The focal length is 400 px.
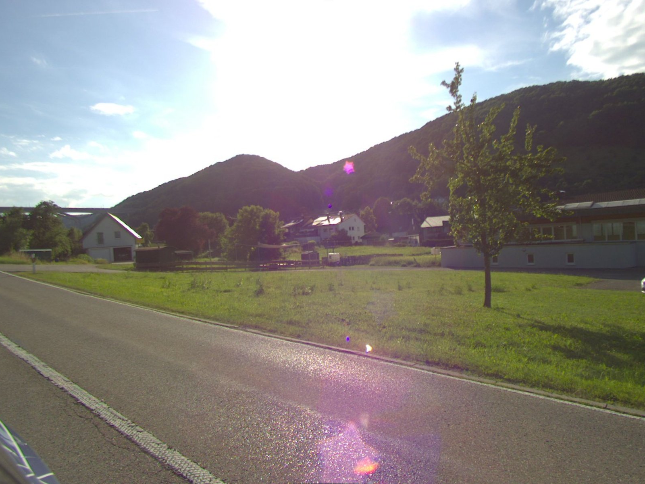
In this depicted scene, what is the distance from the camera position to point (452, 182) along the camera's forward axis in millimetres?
11553

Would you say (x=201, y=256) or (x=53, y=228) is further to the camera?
(x=201, y=256)

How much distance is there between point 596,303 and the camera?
41.9ft

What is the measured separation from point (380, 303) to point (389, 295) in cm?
372

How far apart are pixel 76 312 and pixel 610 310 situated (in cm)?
1404

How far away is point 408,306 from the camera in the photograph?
11390 millimetres

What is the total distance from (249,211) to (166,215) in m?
24.5

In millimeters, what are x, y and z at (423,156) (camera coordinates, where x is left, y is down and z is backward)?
(-2890, -2372, -11452)

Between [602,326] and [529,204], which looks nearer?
[602,326]

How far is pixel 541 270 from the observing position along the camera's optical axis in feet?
107

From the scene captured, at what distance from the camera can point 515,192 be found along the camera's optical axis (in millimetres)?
10184

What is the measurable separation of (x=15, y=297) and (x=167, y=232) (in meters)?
66.5

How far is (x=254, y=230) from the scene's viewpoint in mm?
60676

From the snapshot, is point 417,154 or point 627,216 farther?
point 627,216

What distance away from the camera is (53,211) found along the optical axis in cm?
5878

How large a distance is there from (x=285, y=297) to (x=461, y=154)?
730 cm

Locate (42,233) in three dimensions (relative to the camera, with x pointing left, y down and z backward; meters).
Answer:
(39.75, -1.20, -58.09)

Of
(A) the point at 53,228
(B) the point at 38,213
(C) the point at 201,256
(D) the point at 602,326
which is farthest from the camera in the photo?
(C) the point at 201,256

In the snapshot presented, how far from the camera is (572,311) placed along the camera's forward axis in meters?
11.0

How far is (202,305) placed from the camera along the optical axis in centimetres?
1021

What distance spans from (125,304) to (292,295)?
205 inches

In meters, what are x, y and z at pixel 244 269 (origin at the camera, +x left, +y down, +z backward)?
(7.40, 2.55, -38.63)

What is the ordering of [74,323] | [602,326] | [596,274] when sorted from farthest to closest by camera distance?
[596,274], [602,326], [74,323]
